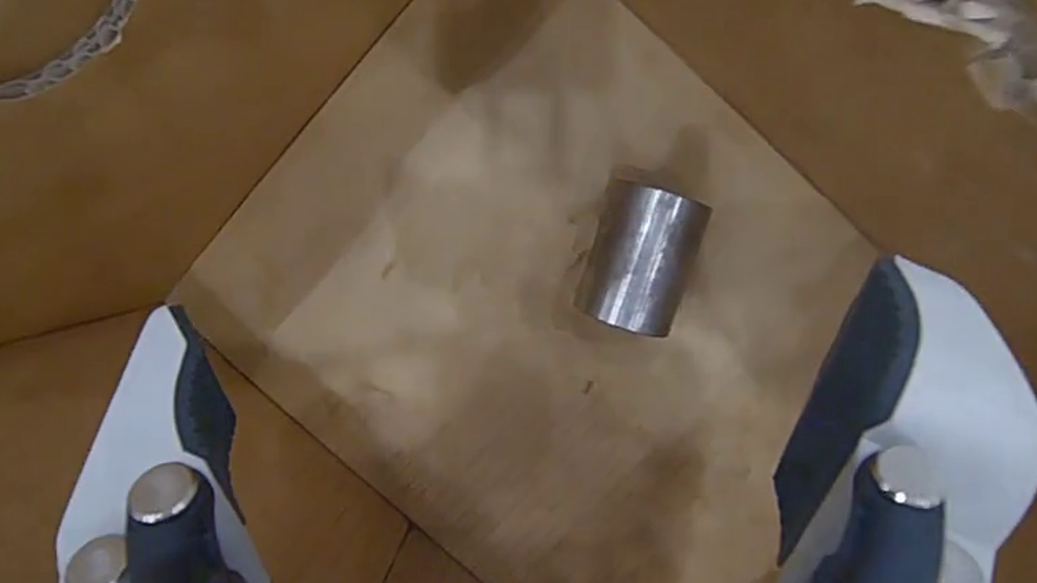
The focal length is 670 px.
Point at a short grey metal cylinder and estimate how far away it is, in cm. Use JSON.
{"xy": [646, 241], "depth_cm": 23.9}
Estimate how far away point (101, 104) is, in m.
0.15
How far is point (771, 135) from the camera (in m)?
0.25
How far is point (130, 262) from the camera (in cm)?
22.8
